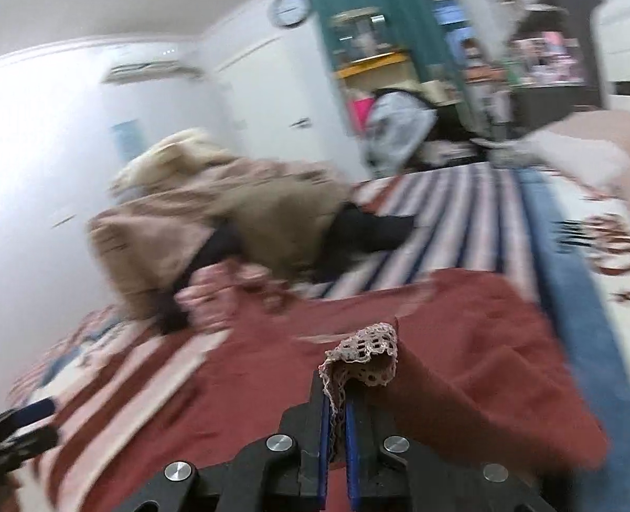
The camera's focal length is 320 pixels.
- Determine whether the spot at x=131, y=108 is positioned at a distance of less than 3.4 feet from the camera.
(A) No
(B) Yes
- A
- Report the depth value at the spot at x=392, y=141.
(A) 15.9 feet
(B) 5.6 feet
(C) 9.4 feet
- B
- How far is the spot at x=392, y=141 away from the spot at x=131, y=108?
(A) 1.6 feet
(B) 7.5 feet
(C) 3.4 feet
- B
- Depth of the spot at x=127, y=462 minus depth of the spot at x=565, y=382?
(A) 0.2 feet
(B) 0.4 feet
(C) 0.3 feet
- C
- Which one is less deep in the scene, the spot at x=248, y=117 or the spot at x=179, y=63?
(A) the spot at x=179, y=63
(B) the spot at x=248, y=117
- A
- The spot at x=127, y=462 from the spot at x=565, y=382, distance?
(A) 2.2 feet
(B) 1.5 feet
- B
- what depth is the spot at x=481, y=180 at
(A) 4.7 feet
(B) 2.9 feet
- B
